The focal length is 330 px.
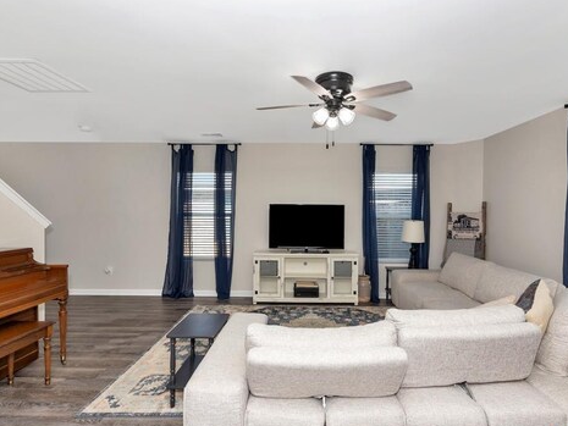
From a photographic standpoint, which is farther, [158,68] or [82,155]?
[82,155]

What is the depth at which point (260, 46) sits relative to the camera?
2.34 meters

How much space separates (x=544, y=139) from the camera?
12.8ft

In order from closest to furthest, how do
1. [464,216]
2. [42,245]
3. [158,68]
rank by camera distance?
[158,68]
[42,245]
[464,216]

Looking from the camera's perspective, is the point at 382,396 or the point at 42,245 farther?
the point at 42,245

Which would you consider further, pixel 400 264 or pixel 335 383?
pixel 400 264

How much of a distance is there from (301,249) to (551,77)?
12.4 ft

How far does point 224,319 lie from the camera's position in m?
2.97

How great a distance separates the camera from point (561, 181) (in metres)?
3.65

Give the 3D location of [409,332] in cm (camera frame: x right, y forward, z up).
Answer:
(66, 172, -62)

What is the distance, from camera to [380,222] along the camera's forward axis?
18.6 feet

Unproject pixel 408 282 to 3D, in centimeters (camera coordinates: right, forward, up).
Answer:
(181, 478, -101)

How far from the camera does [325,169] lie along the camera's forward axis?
5.70 metres

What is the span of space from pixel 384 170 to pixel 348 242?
1360mm

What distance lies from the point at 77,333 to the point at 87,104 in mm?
2653

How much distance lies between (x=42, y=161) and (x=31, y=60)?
383 centimetres

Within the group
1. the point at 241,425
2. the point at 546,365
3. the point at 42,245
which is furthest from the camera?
the point at 42,245

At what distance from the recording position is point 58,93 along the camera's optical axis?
11.1 ft

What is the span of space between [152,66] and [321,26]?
1.44m

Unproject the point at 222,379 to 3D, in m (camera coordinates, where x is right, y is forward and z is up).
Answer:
(-0.30, 1.64, -0.81)

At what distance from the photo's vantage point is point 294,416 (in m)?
1.54

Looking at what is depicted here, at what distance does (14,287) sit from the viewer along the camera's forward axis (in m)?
2.65

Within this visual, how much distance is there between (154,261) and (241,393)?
467cm
